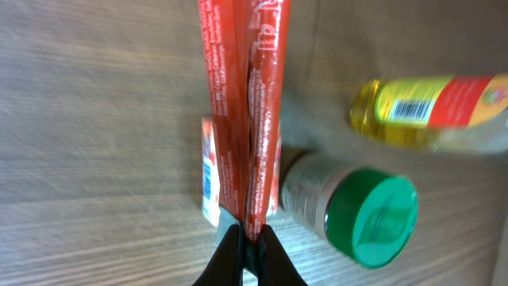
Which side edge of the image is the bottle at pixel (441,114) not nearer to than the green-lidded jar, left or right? left
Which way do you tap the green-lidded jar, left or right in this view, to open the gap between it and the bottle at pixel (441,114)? left
